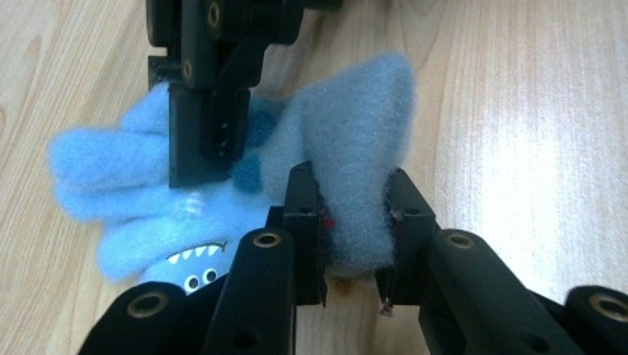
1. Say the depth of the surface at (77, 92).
17.6 cm
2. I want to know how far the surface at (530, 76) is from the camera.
12.7 cm
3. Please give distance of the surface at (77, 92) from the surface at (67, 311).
11.3 cm
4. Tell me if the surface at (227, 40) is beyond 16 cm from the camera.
no
